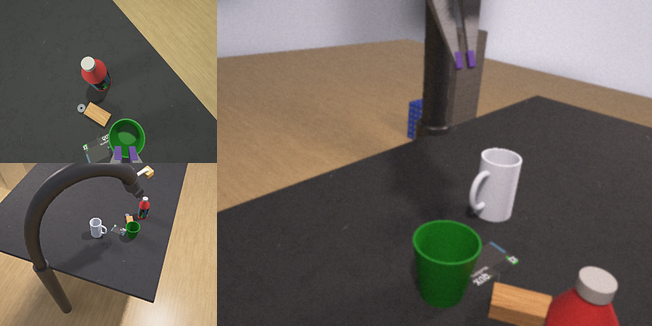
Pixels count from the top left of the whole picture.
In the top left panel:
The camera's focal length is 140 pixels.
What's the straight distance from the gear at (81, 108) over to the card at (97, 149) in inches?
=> 4.9
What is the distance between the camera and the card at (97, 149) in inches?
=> 15.8
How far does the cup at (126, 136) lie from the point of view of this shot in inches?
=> 15.6
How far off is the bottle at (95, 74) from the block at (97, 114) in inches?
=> 5.3
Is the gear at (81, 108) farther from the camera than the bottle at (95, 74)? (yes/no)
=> yes
